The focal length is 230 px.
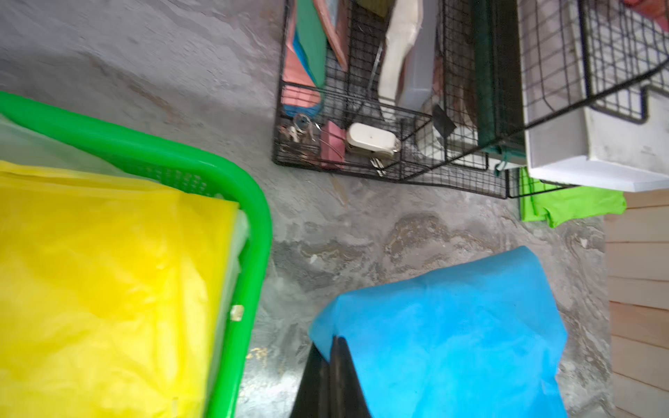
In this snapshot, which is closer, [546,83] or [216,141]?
[546,83]

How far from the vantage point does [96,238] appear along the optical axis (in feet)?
0.465

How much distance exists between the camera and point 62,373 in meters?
0.131

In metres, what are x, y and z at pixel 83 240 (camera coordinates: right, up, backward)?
(-0.146, -0.015, -0.139)

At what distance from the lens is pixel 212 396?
16.9 centimetres

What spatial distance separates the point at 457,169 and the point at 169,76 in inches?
16.19

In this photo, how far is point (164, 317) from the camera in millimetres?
151

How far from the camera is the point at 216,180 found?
0.196 metres

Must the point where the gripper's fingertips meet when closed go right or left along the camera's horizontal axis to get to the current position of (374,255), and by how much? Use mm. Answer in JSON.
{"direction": "right", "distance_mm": 63}

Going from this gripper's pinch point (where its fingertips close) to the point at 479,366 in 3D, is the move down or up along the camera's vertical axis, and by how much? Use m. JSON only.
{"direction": "down", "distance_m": 0.050}

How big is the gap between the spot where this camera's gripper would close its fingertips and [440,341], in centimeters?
9.1

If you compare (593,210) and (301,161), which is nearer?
(301,161)

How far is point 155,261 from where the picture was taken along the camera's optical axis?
151 millimetres

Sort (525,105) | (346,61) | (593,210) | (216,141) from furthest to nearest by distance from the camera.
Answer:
(593,210), (346,61), (216,141), (525,105)

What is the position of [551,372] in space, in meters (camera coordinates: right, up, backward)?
(0.184, -0.122, -0.192)

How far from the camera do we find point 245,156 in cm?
28.5

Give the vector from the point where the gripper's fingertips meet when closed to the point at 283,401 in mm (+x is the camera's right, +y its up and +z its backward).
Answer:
(-53, -155, -179)

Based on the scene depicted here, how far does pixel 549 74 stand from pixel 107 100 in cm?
41.6

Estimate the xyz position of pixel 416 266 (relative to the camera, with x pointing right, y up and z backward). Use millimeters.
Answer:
(127, -72, -340)

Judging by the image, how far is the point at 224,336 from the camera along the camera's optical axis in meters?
0.178

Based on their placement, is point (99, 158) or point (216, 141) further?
point (216, 141)

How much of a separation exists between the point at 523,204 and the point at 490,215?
0.241ft

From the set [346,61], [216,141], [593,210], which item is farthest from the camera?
[593,210]

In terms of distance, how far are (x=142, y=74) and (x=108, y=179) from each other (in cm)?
17.7

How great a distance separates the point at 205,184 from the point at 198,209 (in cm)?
4.8

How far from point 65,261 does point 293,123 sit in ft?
0.719

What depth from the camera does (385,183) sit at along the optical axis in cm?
33.6
